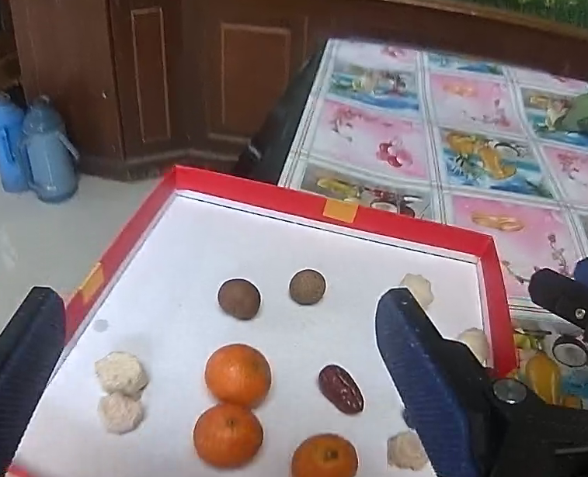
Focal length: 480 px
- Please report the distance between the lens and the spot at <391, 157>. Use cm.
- around 49.1 centimetres
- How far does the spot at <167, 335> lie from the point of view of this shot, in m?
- around 0.277 metres
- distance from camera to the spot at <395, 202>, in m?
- around 0.431 metres
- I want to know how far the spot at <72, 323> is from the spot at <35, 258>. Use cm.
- around 127.8 centimetres
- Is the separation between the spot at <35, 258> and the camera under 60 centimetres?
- no
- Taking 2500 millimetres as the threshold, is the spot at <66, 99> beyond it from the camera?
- no
